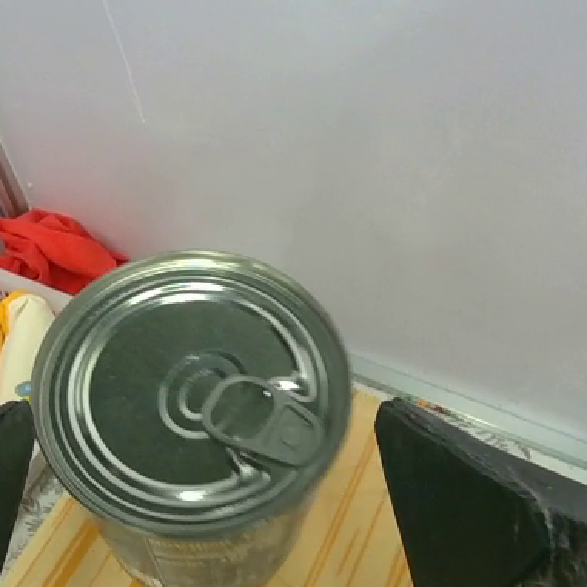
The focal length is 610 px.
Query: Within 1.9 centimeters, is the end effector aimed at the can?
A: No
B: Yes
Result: B
